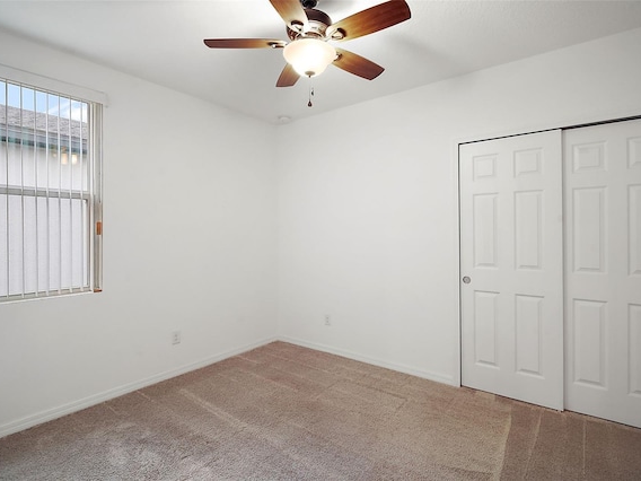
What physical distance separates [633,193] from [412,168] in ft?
5.18

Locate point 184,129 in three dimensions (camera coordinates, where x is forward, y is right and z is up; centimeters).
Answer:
(334, -127, 104)

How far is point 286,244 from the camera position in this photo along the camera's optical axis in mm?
4233

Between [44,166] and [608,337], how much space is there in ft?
13.5

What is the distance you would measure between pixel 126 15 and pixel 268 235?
248cm

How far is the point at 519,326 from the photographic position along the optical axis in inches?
107

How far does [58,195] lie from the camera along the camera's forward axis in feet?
8.53

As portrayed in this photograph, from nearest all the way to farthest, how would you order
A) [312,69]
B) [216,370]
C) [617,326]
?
[312,69]
[617,326]
[216,370]

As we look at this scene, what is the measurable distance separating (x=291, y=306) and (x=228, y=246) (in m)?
1.05

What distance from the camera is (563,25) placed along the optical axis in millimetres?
2204

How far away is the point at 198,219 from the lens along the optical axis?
3.47m

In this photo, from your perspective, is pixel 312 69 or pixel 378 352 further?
pixel 378 352

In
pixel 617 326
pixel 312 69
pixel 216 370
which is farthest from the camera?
pixel 216 370

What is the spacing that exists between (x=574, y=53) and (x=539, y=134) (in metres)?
0.57

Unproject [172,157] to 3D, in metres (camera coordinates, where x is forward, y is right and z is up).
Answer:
(3.25, -1.35, 0.75)

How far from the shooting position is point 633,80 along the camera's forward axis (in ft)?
7.46

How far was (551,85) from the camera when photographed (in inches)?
100

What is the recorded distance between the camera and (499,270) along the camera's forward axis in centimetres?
281

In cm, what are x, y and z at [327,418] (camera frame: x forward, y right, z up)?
(251, 5, -126)

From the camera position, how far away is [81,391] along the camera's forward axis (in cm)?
269

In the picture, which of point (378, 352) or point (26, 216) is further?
point (378, 352)

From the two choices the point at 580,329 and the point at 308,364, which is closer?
the point at 580,329

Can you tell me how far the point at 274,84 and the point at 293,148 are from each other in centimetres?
109
